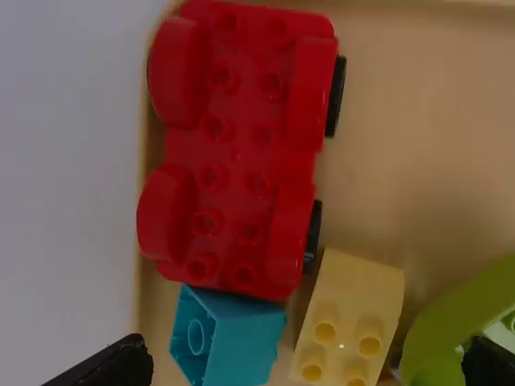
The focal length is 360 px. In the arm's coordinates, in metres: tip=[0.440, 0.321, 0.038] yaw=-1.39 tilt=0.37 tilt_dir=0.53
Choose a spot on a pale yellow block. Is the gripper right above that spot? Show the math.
Pale yellow block: at (356, 302)
Going straight down, the gripper lands at: (318, 309)
Gap right in the picture ≈ 0.014 m
Gap up in the picture ≈ 0.004 m
Picture right, in the arm's axes = (cos(yaw), sin(yaw)) = (cos(-1.39), sin(-1.39)) = (0.180, -0.984)
Picture up, in the arm's axes = (-sin(yaw), cos(yaw)) = (0.984, 0.180)
Move = gap right × picture right + gap up × picture up = 0.014 × (0.180, -0.984) + 0.004 × (0.984, 0.180) = (0.006, -0.013) m
New position = tip + move = (0.440, 0.321) + (0.006, -0.013) = (0.446, 0.308) m
Distance to move = √(0.006² + (-0.013)²) = 0.014 m
Lined up (within 0.02 m)? 0.014 < 0.02, so yes
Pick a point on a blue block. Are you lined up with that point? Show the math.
Blue block: at (226, 334)
Going straight down, the gripper lands at: (318, 309)
Gap right in the picture ≈ -0.031 m
Gap up in the picture ≈ -0.006 m
Picture right, in the arm's axes = (cos(yaw), sin(yaw)) = (cos(-1.39), sin(-1.39)) = (0.180, -0.984)
Picture up, in the arm's axes = (-sin(yaw), cos(yaw)) = (0.984, 0.180)
Move = gap right × picture right + gap up × picture up = -0.031 × (0.180, -0.984) + (-0.006) × (0.984, 0.180) = (-0.011, 0.029) m
New position = tip + move = (0.440, 0.321) + (-0.011, 0.029) = (0.429, 0.350) m
Distance to move = √((-0.011)² + 0.029²) = 0.031 m
Lined up (within 0.02 m)? 0.031 ≥ 0.02, so no
